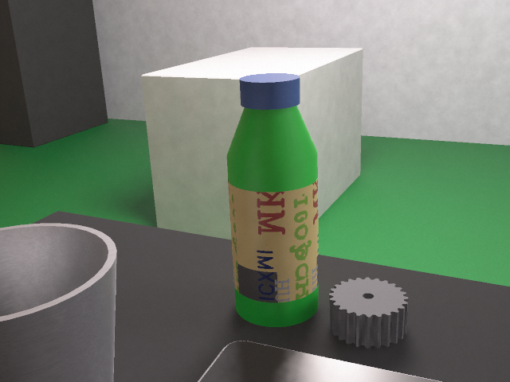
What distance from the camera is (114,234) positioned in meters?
0.435

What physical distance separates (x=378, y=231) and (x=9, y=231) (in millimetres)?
1767

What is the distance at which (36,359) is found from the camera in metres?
0.181

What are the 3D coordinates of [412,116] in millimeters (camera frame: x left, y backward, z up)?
(-811, -2978, 384)

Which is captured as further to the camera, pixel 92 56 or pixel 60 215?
pixel 92 56

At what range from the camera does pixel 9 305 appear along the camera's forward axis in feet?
0.793

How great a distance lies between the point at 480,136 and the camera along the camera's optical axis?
2.871 m

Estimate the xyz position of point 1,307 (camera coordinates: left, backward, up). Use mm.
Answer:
(105, -240, -48)

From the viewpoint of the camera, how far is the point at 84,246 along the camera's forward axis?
234 mm

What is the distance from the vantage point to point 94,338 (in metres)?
0.198

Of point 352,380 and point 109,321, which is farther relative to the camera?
point 352,380

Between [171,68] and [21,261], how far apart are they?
5.827 feet

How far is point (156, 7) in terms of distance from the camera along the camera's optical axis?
11.128 feet

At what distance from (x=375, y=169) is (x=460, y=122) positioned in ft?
2.095

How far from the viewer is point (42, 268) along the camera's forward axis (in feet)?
0.795

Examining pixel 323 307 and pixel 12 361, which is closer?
pixel 12 361

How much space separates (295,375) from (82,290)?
0.375 ft
